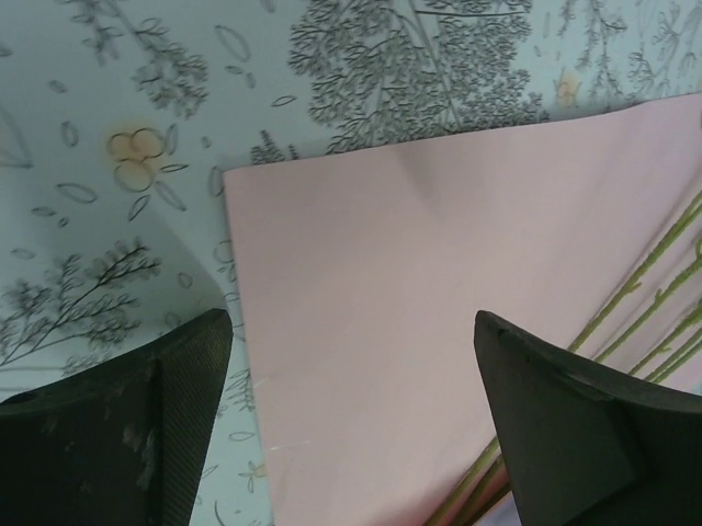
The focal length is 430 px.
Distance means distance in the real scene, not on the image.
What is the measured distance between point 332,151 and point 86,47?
0.074 m

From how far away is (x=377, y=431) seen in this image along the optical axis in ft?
0.776

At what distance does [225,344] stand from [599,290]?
0.277 m

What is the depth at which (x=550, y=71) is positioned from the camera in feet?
0.606

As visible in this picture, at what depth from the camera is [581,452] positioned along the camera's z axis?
0.077 metres

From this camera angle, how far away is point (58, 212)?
0.112m

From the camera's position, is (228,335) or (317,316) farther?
(317,316)

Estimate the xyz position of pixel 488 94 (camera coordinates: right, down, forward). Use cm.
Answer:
(5.7, -6.8, 17.2)

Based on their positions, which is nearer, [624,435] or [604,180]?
[624,435]

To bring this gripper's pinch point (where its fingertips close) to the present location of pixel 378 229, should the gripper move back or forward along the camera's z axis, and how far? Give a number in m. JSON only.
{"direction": "forward", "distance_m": 0.023}

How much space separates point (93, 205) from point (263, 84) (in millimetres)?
58

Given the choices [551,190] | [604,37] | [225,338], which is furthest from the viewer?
[551,190]

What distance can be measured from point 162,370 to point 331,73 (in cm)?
9.9

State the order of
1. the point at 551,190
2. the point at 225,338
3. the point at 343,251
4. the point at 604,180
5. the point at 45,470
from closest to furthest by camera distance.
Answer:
the point at 45,470 < the point at 225,338 < the point at 343,251 < the point at 551,190 < the point at 604,180

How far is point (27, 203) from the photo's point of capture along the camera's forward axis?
0.352 ft

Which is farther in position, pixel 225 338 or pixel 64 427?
pixel 225 338

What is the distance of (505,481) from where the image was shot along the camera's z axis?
0.367 m

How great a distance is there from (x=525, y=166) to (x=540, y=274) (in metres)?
0.079

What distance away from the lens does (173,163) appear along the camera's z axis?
121 mm

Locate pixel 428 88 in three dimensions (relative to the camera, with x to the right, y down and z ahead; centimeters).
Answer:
(3.0, -6.4, 15.5)

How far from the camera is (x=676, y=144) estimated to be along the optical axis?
27.3 cm

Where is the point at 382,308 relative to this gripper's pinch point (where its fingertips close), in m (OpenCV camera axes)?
(0.015, 0.001, 0.045)

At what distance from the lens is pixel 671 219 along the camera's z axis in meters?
0.321

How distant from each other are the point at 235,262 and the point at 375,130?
0.067 m

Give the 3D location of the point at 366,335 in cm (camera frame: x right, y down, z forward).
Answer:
(0.9, 3.3, 19.7)

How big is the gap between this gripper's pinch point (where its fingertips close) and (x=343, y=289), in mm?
29

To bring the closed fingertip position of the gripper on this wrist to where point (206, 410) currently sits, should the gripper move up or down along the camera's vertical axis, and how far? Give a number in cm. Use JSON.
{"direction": "down", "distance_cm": 2.4}
